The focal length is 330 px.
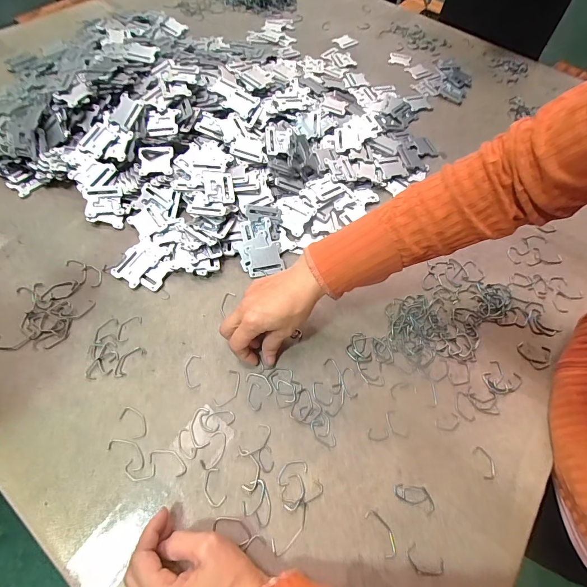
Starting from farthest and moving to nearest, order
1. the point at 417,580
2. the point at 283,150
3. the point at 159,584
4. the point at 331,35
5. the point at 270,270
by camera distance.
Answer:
the point at 331,35 > the point at 283,150 > the point at 270,270 > the point at 417,580 > the point at 159,584

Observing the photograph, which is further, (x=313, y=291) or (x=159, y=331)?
(x=159, y=331)

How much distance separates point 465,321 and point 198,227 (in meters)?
0.376

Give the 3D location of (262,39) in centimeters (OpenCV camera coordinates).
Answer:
(-7.0, -57.6, 75.1)

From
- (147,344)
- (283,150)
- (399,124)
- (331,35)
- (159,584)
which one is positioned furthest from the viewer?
(331,35)

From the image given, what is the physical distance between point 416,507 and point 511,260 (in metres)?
0.374

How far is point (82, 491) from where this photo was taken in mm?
322

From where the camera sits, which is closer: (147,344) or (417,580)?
(417,580)

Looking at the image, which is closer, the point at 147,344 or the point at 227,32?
the point at 147,344

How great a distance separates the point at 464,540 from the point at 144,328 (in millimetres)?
407

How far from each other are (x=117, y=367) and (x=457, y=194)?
1.298 feet

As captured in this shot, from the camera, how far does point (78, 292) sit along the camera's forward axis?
0.424 meters

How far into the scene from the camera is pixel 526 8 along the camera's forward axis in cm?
79.9

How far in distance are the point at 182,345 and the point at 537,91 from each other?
35.80 inches

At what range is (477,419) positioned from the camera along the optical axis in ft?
1.231

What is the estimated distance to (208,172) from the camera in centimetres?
46.9

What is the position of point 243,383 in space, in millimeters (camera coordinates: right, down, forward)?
(-57, 104, 380)

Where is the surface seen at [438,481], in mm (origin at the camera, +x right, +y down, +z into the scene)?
(150, 194, 342)

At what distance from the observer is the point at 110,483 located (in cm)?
32.5

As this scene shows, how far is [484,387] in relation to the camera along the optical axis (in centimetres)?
39.4

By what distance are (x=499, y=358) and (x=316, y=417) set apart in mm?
243

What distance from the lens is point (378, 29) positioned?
836 mm

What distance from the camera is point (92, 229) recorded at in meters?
0.469
